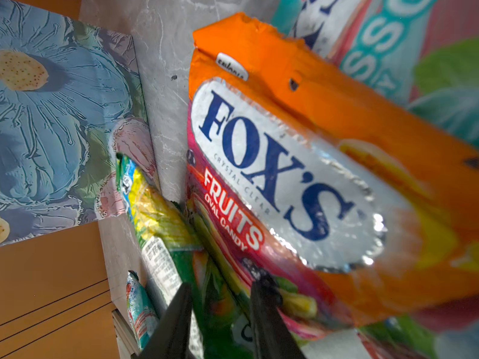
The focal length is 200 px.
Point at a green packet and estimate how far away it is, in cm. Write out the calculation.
Position in the image: (175, 256)
Edge pixels: (151, 275), (203, 248)
Size in pixels = sqrt((203 - 151)^2 + (275 - 248)^2) = 59 px
Physical size ≈ 3.4 cm
Depth = focal length * physical size / size in pixels = 200 * 3.4 / 59 = 11.5 cm
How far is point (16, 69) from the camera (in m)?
0.167
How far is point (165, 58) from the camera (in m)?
0.210
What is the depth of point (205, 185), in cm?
11.1
